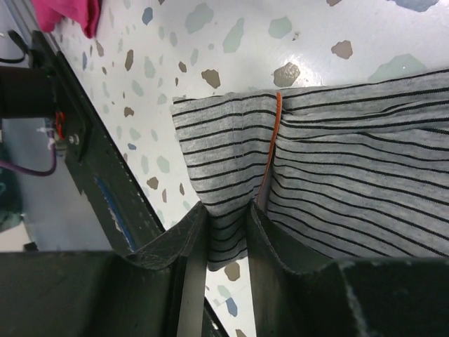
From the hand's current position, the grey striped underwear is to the right.
